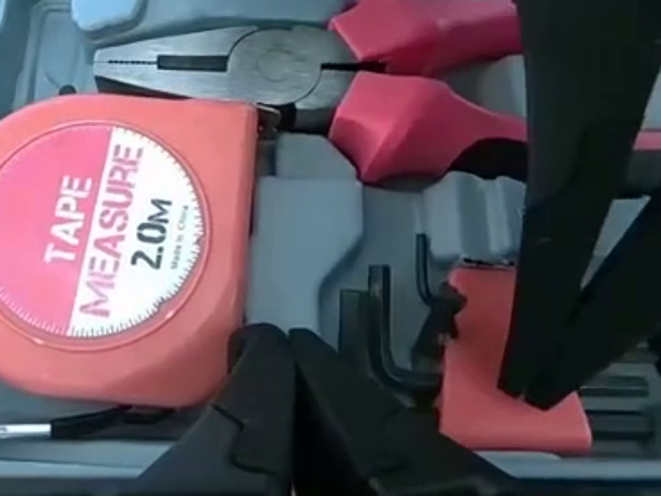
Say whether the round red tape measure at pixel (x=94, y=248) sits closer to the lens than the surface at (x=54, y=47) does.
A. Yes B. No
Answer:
A. Yes
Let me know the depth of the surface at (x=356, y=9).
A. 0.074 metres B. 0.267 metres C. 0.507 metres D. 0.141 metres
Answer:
D. 0.141 metres
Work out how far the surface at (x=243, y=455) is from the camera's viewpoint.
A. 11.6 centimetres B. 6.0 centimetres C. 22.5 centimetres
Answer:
B. 6.0 centimetres
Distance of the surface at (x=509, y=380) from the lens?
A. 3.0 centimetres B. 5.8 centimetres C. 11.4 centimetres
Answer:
C. 11.4 centimetres
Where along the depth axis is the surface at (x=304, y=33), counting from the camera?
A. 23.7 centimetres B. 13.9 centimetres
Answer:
B. 13.9 centimetres
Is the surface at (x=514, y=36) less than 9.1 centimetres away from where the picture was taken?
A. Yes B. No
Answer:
B. No
